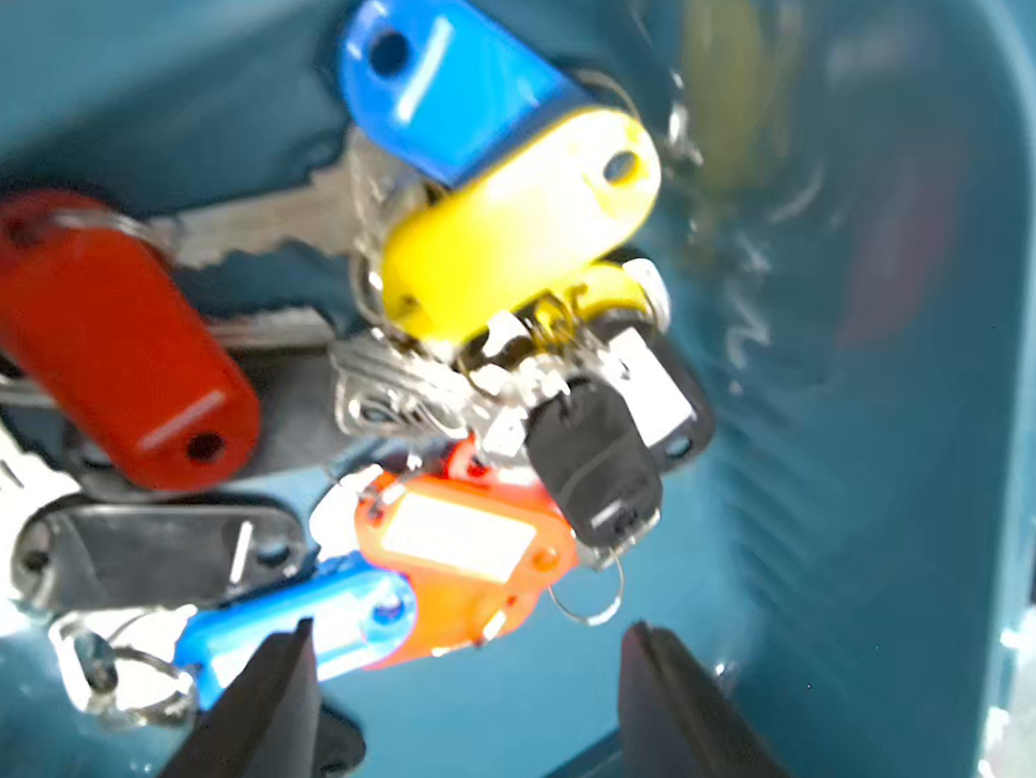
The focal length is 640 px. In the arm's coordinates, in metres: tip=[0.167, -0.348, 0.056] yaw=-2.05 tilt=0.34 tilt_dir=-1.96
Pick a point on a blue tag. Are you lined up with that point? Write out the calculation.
Blue tag: at (348, 611)
Where the gripper would land: (394, 516)
Error right in the picture ≈ -0.010 m
Error up in the picture ≈ -0.022 m
Picture right, in the arm's axes = (cos(yaw), sin(yaw)) = (cos(-2.05), sin(-2.05)) = (-0.461, -0.887)
Picture up, in the arm's axes = (-sin(yaw), cos(yaw)) = (0.887, -0.461)
Move = error right × picture right + error up × picture up = -0.010 × (-0.461, -0.887) + (-0.022) × (0.887, -0.461) = (-0.015, 0.019) m
Goal = tip + move = (0.167, -0.348) + (-0.015, 0.019) = (0.152, -0.329) m
Length of the move = √((-0.015)² + 0.019²) = 0.024 m
Lined up (within 0.02 m)? 0.024 ≥ 0.02, so no
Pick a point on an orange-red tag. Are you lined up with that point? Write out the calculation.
Orange-red tag: at (466, 541)
Where the gripper would land: (394, 516)
Error right in the picture ≈ 0.015 m
Error up in the picture ≈ -0.010 m
Picture right, in the arm's axes = (cos(yaw), sin(yaw)) = (cos(-2.05), sin(-2.05)) = (-0.461, -0.887)
Picture up, in the arm's axes = (-sin(yaw), cos(yaw)) = (0.887, -0.461)
Move = error right × picture right + error up × picture up = 0.015 × (-0.461, -0.887) + (-0.010) × (0.887, -0.461) = (-0.016, -0.009) m
Goal = tip + move = (0.167, -0.348) + (-0.016, -0.009) = (0.151, -0.357) m
Length of the move = √((-0.016)² + (-0.009)²) = 0.018 m
Lined up (within 0.02 m)? 0.018 < 0.02, so yes
